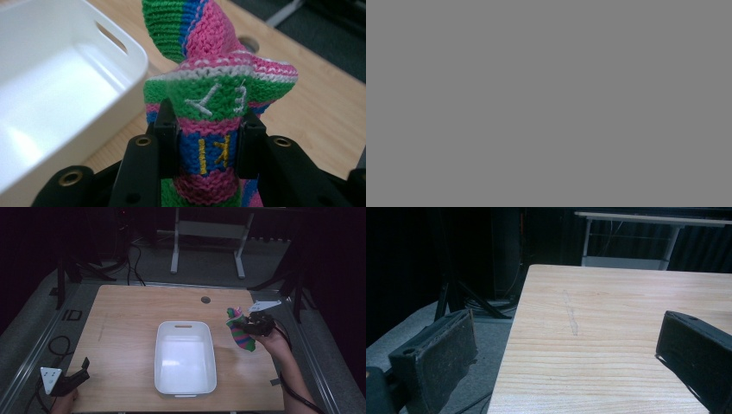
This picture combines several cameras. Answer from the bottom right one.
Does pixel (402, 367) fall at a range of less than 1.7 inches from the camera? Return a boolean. False
